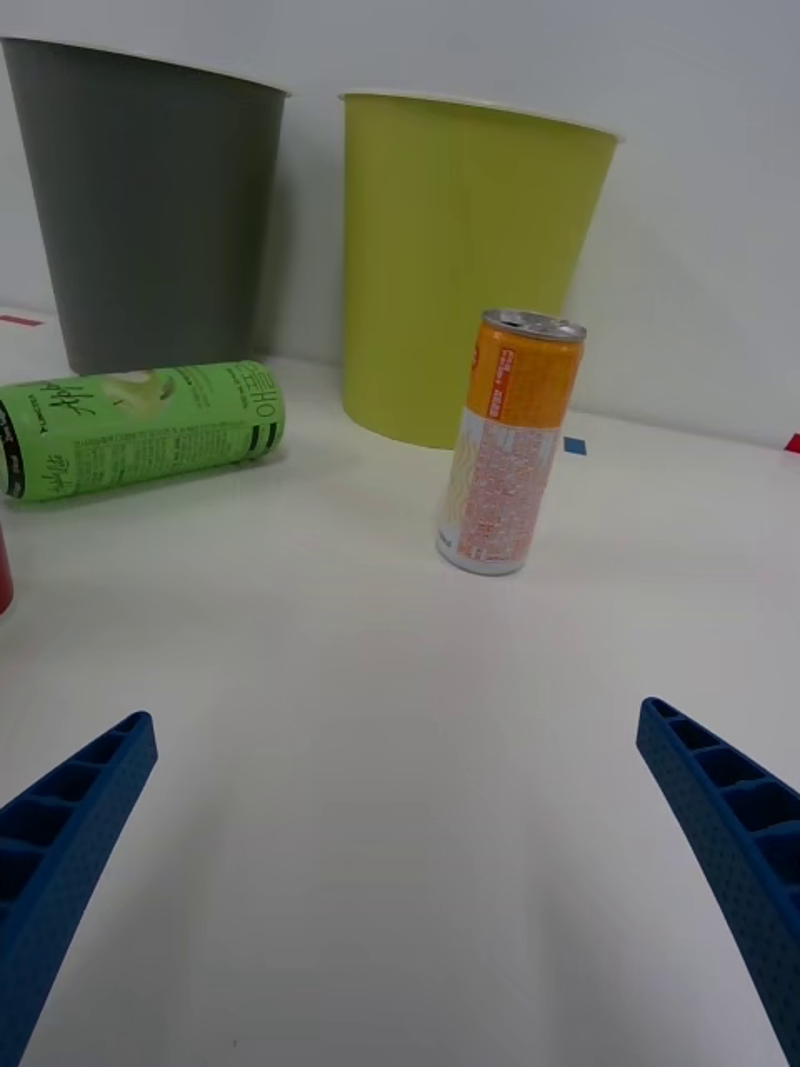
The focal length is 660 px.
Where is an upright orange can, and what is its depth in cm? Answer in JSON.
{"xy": [509, 442], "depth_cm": 32.1}
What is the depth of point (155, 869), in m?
0.194
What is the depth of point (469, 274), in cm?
43.9
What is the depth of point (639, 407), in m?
0.652
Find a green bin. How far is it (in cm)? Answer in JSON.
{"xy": [477, 265], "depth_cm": 43.6}
